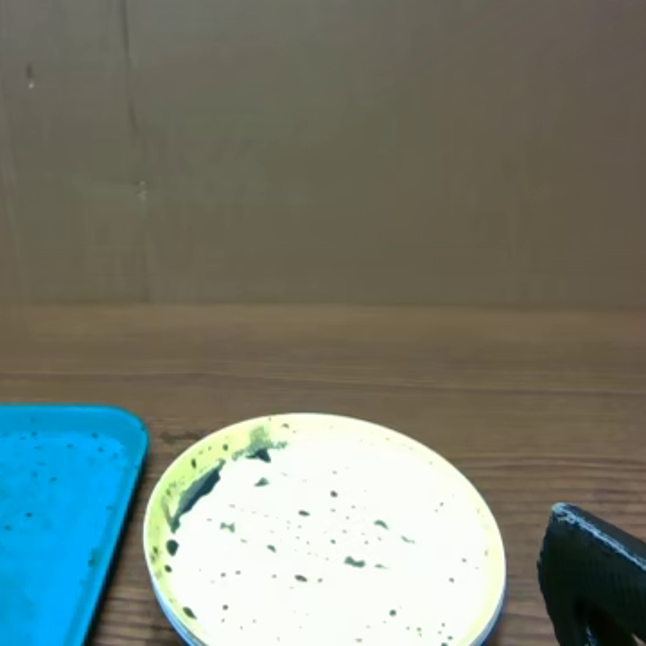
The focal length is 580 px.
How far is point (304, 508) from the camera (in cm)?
33.4
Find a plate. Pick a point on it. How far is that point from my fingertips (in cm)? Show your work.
Where the fingertips would meet: at (257, 534), depth ≈ 9.5 cm
Plate: at (329, 528), depth ≈ 32.2 cm
Forward = object depth − fingertip depth = 32.2 − 9.5 = 22.7 cm
Right of the fingertips ≈ 3.9 cm
Down from the fingertips ≈ 8.0 cm
Distance = √(forward² + right² + down²) = √(22.7² + 3.9² + 8.0²) = 24.4 cm
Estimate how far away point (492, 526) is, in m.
0.30
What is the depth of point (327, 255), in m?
0.60
